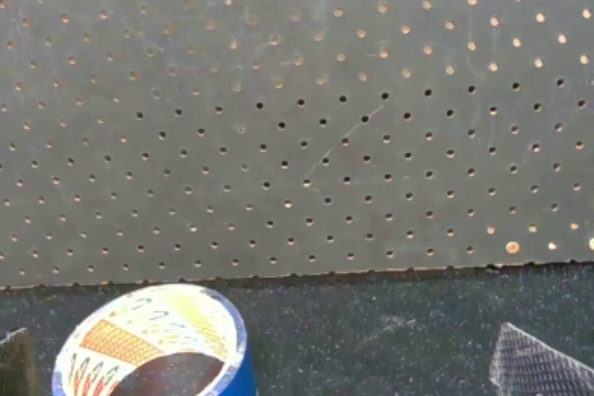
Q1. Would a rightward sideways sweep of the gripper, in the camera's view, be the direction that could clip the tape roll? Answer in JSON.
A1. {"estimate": "no"}

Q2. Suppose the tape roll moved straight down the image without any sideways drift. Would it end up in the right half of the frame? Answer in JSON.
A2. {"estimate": "no"}

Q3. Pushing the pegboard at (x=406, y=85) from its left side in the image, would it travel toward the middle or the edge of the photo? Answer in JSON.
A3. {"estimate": "the edge"}

